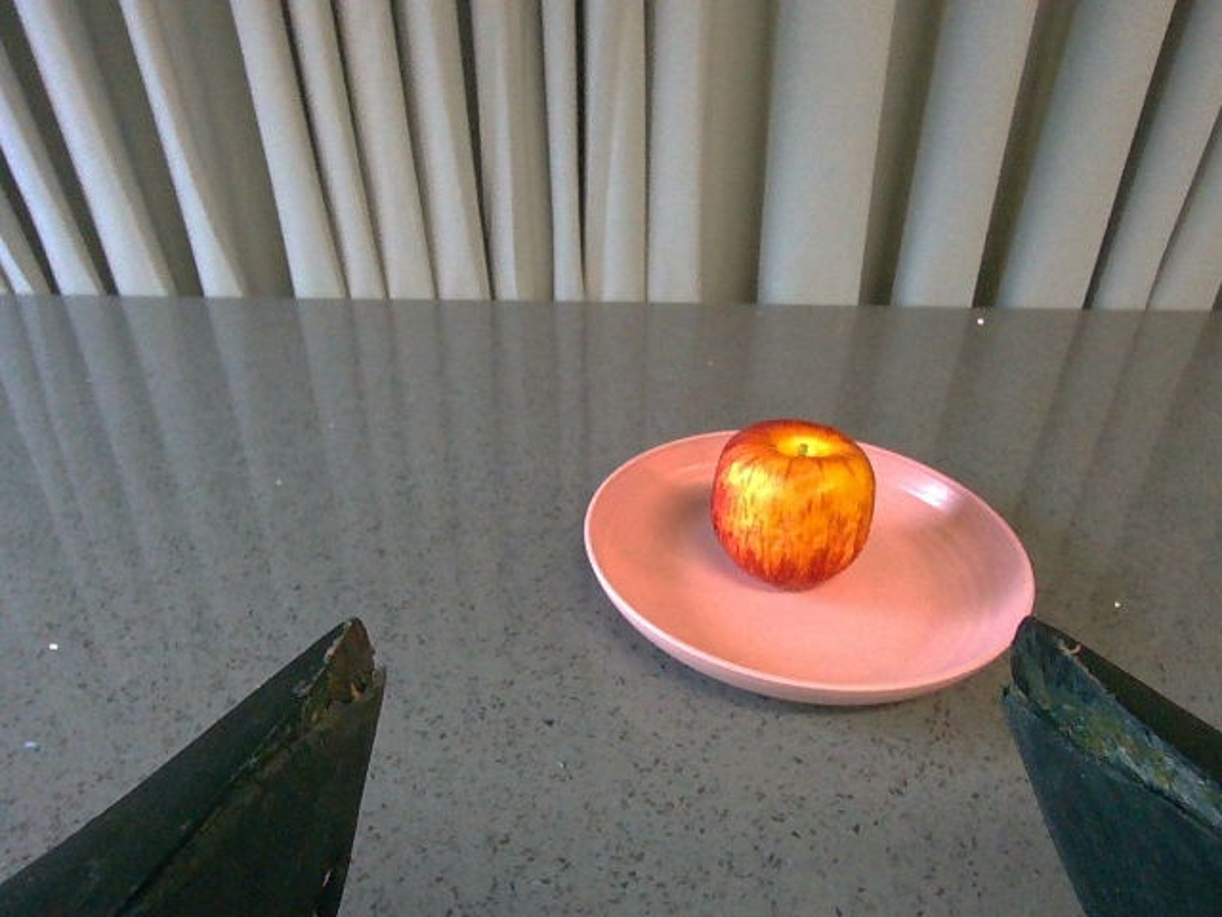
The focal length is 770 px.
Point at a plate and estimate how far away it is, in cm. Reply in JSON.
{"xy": [930, 602], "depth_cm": 33.2}
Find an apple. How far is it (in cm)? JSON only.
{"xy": [791, 478], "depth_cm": 31.1}
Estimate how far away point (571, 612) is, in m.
0.333
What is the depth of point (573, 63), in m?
0.608
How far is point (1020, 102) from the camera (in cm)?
63.4
